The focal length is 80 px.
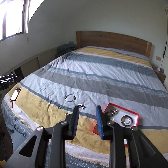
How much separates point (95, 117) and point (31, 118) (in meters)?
0.392

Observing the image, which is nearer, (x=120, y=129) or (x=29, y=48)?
(x=120, y=129)

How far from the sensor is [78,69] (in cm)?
88.2

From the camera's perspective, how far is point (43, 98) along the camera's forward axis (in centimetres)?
50.7

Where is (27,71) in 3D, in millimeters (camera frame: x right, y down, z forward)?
(-1118, -257, 1254)

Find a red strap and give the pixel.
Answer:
(12,104)

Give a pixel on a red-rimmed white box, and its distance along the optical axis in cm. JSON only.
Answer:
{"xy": [136, 119], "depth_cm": 34.9}

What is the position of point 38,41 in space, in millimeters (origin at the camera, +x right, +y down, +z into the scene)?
(-937, -884, 1267)

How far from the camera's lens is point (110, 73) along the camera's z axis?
792 mm

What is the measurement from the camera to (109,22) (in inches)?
52.19

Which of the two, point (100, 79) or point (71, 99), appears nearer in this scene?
point (71, 99)

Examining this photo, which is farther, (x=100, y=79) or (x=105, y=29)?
(x=105, y=29)

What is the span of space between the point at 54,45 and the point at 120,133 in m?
2.113

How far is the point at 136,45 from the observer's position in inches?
52.42

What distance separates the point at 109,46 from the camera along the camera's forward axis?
5.278 feet

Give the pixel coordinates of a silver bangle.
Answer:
[70,98]

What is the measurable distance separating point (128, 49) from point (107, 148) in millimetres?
1841

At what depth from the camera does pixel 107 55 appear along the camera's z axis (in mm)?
1329

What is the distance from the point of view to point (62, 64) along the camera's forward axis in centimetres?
101.5

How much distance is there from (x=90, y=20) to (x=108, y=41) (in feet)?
2.291
